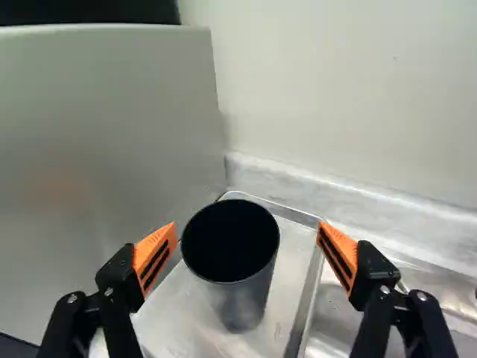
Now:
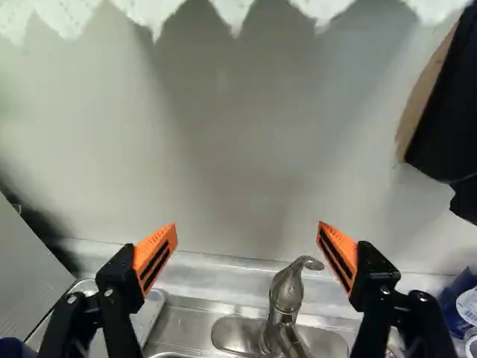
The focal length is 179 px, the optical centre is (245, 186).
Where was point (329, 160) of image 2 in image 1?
out of view
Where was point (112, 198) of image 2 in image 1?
[310, 92]
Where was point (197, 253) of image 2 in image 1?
[379, 185]
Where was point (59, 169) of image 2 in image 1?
[264, 48]
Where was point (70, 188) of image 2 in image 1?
[262, 78]
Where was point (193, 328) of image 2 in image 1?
hidden
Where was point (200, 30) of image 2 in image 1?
out of view
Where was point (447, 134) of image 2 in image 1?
out of view
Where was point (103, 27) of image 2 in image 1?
out of view
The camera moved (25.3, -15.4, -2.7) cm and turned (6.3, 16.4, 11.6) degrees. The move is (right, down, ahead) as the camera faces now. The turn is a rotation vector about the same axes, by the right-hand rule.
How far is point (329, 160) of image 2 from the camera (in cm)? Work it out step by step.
Match in image 1: out of view, so can't triangulate
Estimated depth ≈ 25.5 cm
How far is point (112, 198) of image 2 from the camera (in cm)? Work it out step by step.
Match in image 1: (310, 92)
Lens distortion: small
Without the rotation = (310, 92) rotated by (-6.3, -16.4, -11.6) degrees = (239, 114)
Parallax in x = 239 - 112 = 127 px
Pixels from centre = 239 - 245 = -6 px
Depth = (focal length * move right - pixels from centre * move ahead) / parallax = (179 * 25.3 - (-6) * (-2.7)) / 127 = (4528.7 - 16.2) / 127 = 4512.5 / 127 = 35.5 cm
